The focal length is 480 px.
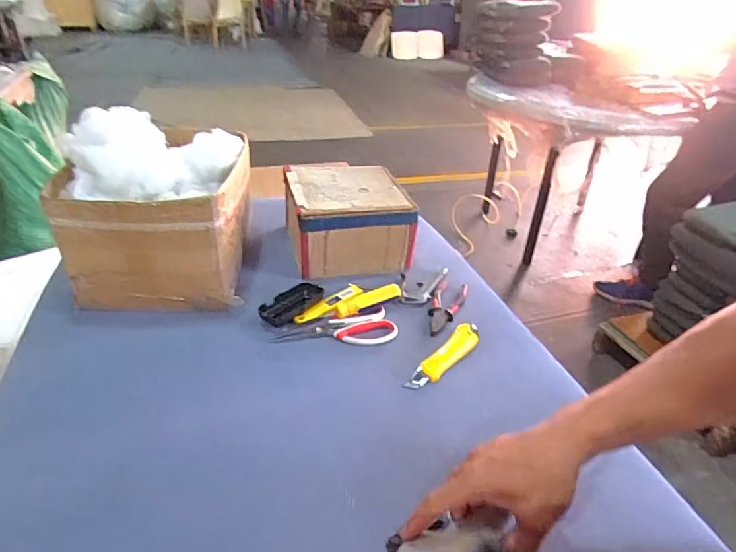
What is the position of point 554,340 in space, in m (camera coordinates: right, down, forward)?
(0.795, 0.275, 2.068)

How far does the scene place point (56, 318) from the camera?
74.8 cm

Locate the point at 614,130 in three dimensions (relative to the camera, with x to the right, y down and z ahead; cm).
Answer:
(100.3, -59.4, 198.5)

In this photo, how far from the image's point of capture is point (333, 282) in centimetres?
85.3

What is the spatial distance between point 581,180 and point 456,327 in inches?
69.97

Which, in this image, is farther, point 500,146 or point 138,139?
point 500,146

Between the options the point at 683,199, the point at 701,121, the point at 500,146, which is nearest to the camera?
the point at 701,121

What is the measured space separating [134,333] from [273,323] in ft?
0.679

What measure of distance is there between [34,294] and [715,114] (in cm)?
253.1

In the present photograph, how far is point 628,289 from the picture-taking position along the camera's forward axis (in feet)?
7.496

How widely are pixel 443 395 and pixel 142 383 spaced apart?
400mm

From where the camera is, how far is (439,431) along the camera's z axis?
60.3 centimetres

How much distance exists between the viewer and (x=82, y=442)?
0.557 metres

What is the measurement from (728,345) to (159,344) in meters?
0.660

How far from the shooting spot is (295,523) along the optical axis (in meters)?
0.477

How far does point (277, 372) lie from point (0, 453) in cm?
32.4

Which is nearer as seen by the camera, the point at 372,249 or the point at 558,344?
the point at 372,249

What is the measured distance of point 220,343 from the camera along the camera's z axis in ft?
2.326

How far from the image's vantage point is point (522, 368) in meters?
0.695

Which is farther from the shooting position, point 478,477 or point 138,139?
point 138,139

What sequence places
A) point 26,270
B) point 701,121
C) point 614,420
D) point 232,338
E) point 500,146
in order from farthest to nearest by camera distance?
point 500,146 → point 701,121 → point 26,270 → point 232,338 → point 614,420

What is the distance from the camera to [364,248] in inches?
33.73

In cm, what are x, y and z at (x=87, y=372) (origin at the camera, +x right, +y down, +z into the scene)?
(-38.6, 13.2, 65.1)
